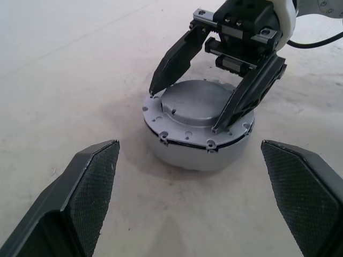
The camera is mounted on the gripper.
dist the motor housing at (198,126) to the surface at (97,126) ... 10.6 centimeters
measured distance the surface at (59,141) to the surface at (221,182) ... 14.7 centimeters
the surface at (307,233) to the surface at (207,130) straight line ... 9.3 centimeters
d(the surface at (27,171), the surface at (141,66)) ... 18.2 centimeters
